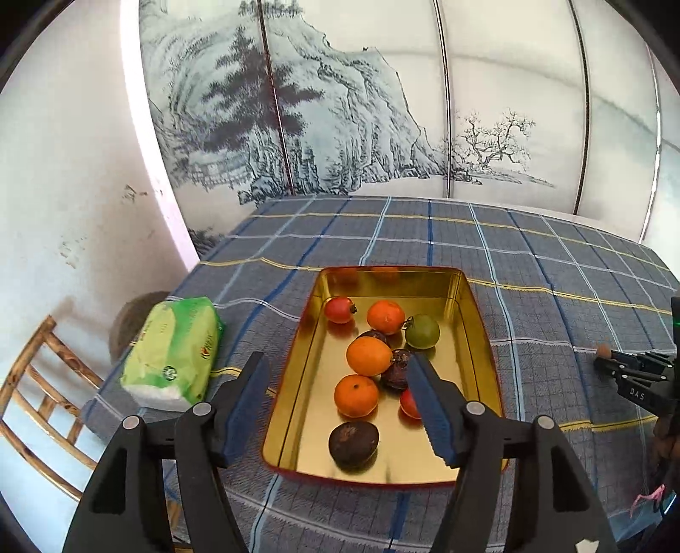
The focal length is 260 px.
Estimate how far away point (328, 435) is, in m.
0.204
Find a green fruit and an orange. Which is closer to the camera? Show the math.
Green fruit: pixel (421, 334), depth ≈ 25.2 cm
Orange: pixel (355, 396), depth ≈ 20.4 cm
Compare the depths: 20.4 < 25.2
Closer: orange
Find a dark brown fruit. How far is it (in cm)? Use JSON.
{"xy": [352, 442], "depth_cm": 17.1}
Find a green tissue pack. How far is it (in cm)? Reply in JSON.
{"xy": [166, 371], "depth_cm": 21.8}
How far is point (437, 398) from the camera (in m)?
0.079
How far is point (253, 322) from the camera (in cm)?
29.4
